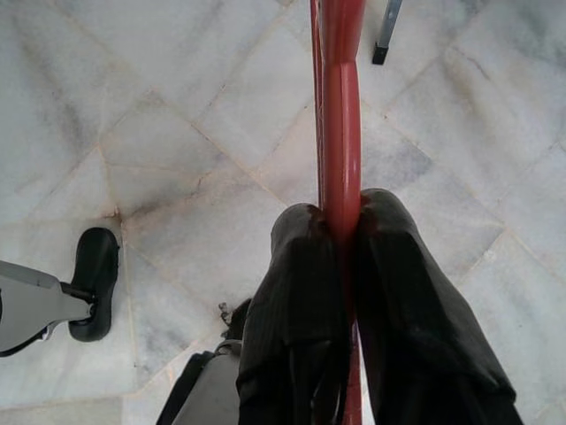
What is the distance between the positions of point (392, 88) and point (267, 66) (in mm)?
236

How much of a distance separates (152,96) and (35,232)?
1.049 feet

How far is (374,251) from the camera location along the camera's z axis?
67 millimetres

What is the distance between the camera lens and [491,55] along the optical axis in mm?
670

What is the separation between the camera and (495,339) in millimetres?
643

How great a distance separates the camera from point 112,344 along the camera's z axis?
24.07 inches

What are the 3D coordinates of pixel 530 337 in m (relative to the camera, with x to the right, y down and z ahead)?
(0.455, 0.246, 0.646)

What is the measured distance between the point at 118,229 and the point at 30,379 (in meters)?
0.303

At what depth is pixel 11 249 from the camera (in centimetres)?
61.7

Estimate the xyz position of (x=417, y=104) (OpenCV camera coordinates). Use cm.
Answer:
(25.0, -18.9, 65.9)

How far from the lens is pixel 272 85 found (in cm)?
64.8

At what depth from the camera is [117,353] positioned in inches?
24.05

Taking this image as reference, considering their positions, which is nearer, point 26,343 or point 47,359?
point 26,343

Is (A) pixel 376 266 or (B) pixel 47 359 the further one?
(B) pixel 47 359

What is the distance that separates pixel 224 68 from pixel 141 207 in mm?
295

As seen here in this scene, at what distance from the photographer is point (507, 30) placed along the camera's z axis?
2.209ft

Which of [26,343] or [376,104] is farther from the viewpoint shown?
[376,104]

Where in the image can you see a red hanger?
(339, 134)
